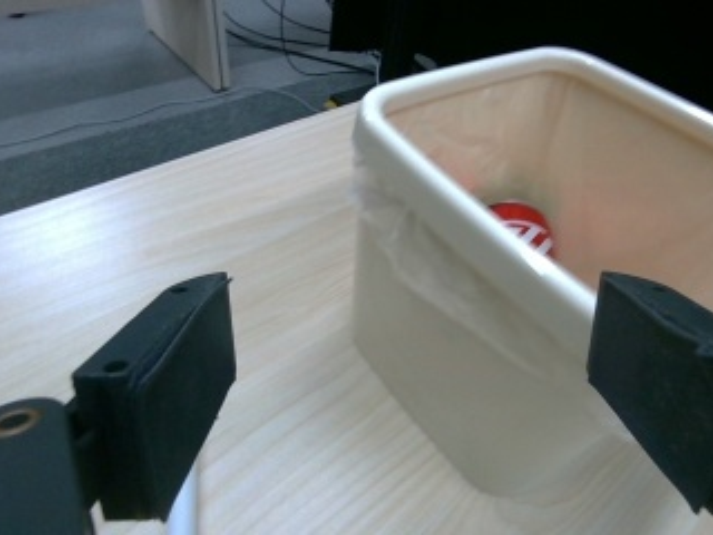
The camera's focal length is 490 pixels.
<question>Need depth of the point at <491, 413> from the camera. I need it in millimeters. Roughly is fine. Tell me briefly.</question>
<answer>Close to 200 mm.</answer>
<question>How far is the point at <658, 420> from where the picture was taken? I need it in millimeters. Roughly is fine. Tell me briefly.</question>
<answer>75 mm from the camera.</answer>
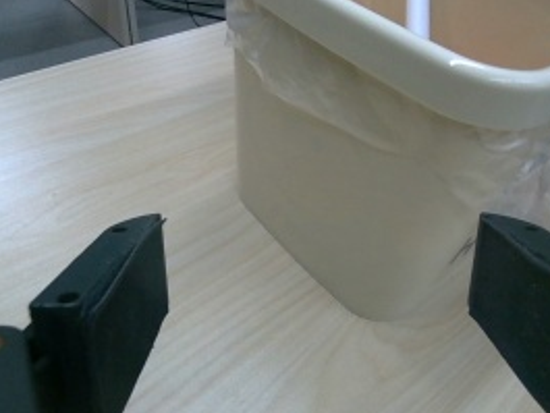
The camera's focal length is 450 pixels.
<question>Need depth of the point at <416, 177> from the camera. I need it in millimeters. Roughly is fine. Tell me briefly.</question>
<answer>Close to 166 mm.</answer>
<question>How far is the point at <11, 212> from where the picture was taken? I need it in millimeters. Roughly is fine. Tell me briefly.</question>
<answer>270 mm from the camera.</answer>
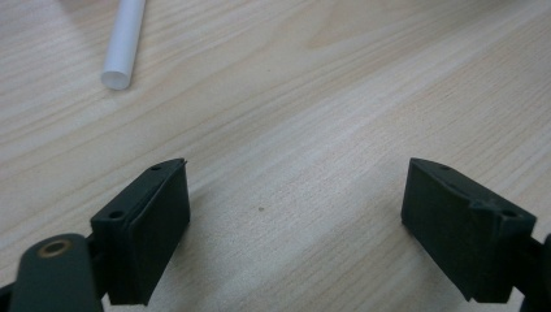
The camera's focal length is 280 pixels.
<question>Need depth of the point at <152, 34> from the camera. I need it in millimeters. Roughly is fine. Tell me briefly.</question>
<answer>Close to 150 mm.</answer>
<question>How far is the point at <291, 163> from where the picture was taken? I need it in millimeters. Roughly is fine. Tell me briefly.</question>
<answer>113 mm from the camera.</answer>
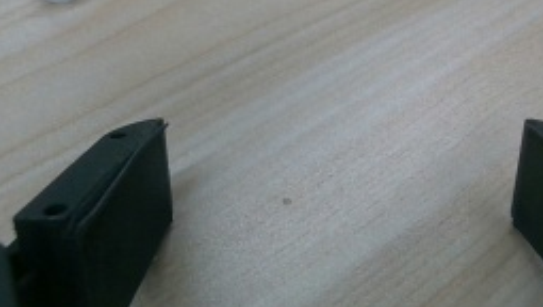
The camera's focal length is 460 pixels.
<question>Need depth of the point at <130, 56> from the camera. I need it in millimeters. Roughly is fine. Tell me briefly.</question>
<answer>Close to 125 mm.</answer>
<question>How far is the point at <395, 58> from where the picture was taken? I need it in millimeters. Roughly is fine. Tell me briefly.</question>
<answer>123 mm from the camera.</answer>
